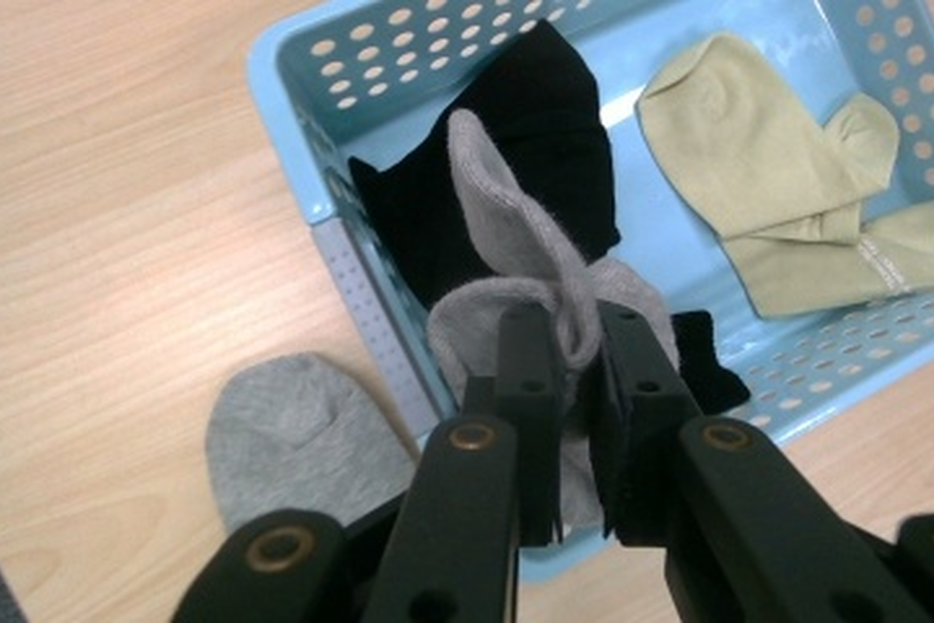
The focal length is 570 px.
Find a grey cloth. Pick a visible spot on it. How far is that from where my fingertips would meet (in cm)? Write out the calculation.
Where the fingertips would meet: pixel (562, 349), depth ≈ 11.4 cm
Grey cloth: pixel (304, 447), depth ≈ 25.9 cm
Forward = object depth - fingertip depth = 25.9 - 11.4 = 14.5 cm
Right of the fingertips ≈ -10.6 cm
Down from the fingertips ≈ 5.5 cm
Straight-line distance = sqrt(forward^2 + right^2 + down^2) = sqrt(14.5^2 + (-10.6)^2 + 5.5^2) = 18.8 cm
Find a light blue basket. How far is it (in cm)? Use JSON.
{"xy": [361, 66], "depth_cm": 22.4}
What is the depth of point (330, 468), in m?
0.262
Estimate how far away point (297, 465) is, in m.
0.259
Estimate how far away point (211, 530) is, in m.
0.259
